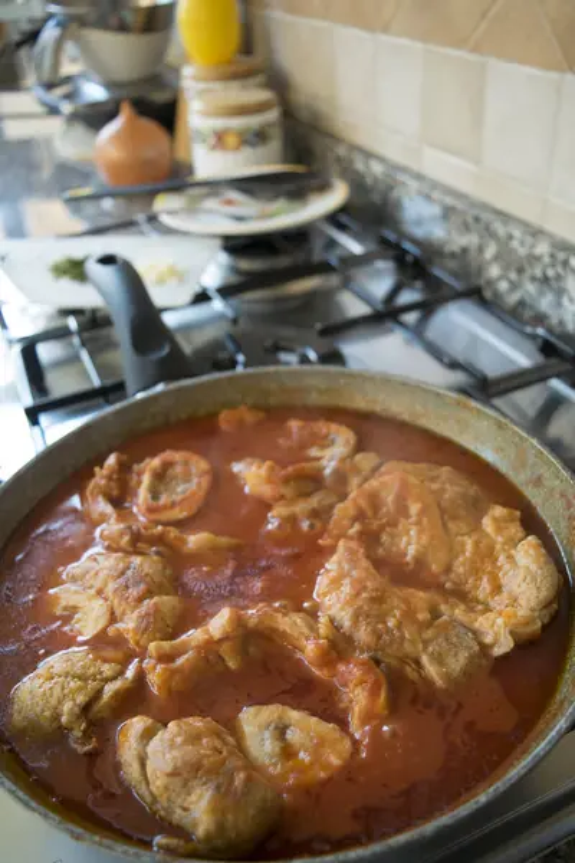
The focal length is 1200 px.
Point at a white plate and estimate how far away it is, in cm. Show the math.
Pixel: (250, 225)
Endpoints: (160, 220), (342, 206)
Size in pixels = √((342 - 160)² + (220 - 206)²) = 183 px
Physical size ≈ 20.1 cm
Depth = focal length · physical size / size in pixels = 1200 · 20.1 / 183 = 131.8 cm
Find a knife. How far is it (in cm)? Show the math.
Pixel: (183, 183)
Endpoints: (62, 197), (324, 177)
Size in pixels = √((324 - 62)² + (197 - 177)²) = 263 px
Physical size ≈ 30.2 cm
Depth = focal length · physical size / size in pixels = 1200 · 30.2 / 263 = 137.8 cm
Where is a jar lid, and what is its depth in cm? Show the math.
Pixel: (235, 102)
Endpoints: (191, 105), (276, 98)
Size in pixels = √((276 - 191)² + (105 - 98)²) = 85 px
Physical size ≈ 10.0 cm
Depth = focal length · physical size / size in pixels = 1200 · 10.0 / 85 = 141.2 cm
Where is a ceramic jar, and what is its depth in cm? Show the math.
Pixel: (235, 131)
Endpoints: (191, 150), (281, 112)
Size in pixels = √((281 - 191)² + (150 - 112)²) = 98 px
Physical size ≈ 11.5 cm
Depth = focal length · physical size / size in pixels = 1200 · 11.5 / 98 = 140.8 cm
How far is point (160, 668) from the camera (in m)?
0.861
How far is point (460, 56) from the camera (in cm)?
119.7
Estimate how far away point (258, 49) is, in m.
1.616
